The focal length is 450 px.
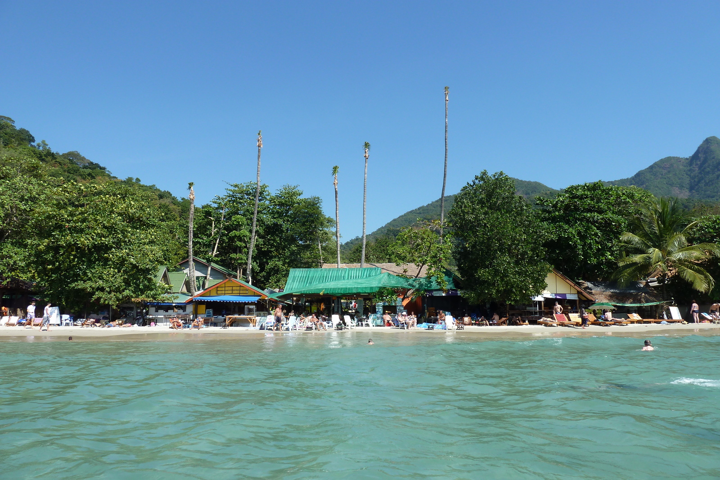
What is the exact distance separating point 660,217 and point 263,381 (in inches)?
1171

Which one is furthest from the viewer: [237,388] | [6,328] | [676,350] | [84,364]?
[6,328]

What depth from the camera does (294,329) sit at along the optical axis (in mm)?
24109

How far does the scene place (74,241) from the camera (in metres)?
23.2

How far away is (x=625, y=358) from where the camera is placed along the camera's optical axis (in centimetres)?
1395

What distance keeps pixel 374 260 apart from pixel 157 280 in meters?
34.4

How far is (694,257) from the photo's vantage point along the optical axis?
27.1m

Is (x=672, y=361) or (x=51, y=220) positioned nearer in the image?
(x=672, y=361)

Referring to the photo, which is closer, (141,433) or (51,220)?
(141,433)

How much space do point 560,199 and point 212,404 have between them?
28594mm

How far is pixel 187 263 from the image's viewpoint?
131ft

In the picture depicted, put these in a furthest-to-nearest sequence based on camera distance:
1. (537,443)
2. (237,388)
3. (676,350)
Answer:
(676,350), (237,388), (537,443)

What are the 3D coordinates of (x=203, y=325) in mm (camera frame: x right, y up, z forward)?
(-8804, -4788, 25391)

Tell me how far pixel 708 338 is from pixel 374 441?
19.9 metres

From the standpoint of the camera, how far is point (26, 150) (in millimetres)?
56875

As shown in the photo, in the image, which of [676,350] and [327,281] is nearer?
[676,350]

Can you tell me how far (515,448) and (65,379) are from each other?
10.0 metres

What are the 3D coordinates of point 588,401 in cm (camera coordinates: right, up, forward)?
(441, -310, 869)

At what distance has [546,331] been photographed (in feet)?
73.3

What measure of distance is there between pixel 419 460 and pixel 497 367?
7.52 m

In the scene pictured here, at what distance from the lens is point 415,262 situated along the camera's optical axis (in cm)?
2692

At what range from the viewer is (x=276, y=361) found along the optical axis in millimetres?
13297

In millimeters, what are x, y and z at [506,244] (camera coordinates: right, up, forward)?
(7952, -244, 24484)
